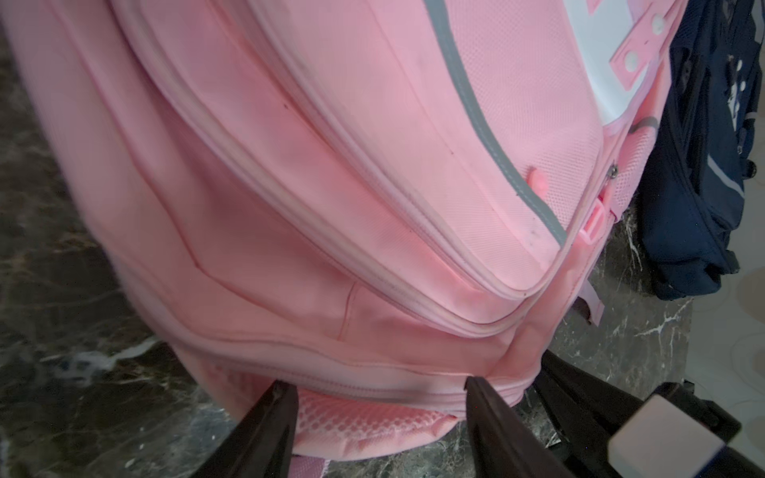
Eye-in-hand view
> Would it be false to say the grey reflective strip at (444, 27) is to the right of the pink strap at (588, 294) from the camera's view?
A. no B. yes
B.
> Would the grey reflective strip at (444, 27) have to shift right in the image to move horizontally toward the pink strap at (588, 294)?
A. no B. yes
B.
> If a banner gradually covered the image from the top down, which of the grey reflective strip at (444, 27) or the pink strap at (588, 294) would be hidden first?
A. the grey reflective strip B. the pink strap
A.
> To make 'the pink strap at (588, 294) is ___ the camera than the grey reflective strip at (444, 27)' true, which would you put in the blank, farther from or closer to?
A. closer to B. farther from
B.
